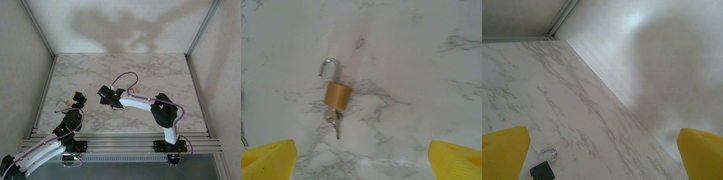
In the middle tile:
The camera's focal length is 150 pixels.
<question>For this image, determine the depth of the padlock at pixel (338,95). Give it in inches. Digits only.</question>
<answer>5.8</answer>
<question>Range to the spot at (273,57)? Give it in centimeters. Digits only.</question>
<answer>17.9</answer>
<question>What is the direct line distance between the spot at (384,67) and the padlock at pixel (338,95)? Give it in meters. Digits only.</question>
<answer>0.054</answer>
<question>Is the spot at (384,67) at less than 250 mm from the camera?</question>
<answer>yes</answer>
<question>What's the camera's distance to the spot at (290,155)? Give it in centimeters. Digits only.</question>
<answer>8.8</answer>
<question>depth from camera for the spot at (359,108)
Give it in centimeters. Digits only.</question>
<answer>15.5</answer>
